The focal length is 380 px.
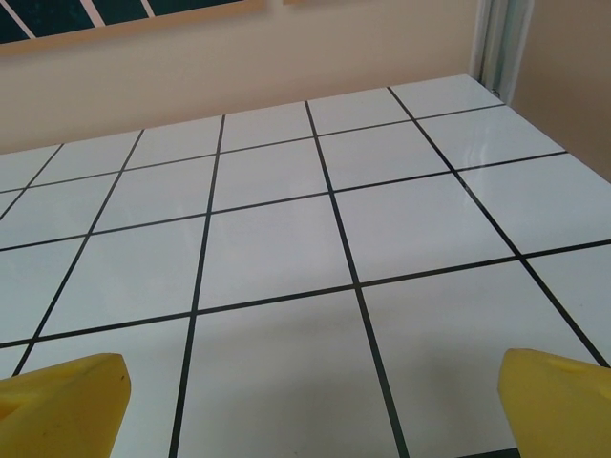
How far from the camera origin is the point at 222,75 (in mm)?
440

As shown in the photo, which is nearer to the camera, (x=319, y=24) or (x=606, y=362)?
(x=606, y=362)

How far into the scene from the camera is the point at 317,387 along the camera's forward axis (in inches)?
7.16

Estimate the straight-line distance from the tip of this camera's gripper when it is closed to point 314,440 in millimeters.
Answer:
90

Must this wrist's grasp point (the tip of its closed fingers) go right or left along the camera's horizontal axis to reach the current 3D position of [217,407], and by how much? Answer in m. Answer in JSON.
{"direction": "left", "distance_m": 0.045}

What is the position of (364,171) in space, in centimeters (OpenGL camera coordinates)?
(5.0, 5.2, -31.9)

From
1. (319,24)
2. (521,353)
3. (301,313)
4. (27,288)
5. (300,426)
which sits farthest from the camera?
(319,24)

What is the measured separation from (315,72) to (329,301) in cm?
32.7

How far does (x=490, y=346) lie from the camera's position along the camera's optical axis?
0.185 meters

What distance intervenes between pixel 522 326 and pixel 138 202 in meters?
0.302

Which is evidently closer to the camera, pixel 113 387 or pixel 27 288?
pixel 113 387

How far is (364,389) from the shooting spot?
17.8cm

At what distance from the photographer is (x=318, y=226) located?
0.273m

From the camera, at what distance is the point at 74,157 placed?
41.8 cm

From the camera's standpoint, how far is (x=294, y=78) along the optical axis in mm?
452

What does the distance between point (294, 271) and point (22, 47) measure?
40.0cm

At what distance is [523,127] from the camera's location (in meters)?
0.339

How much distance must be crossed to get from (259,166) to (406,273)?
0.181m

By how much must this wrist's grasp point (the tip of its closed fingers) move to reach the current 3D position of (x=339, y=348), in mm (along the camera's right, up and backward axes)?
(16, -26, -103)

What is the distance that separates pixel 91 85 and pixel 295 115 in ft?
0.780

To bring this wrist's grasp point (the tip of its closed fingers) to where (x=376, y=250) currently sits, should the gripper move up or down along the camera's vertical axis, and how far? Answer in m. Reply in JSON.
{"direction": "up", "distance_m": 0.023}

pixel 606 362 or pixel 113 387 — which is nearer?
pixel 113 387

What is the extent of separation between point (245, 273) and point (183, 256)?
53 millimetres

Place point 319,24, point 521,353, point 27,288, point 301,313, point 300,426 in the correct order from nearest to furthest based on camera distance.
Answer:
point 521,353
point 300,426
point 301,313
point 27,288
point 319,24

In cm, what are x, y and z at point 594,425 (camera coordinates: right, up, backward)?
(4.9, -3.3, -6.4)

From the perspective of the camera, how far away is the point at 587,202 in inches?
9.97

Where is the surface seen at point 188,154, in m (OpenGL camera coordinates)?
(-0.120, 0.081, -0.387)
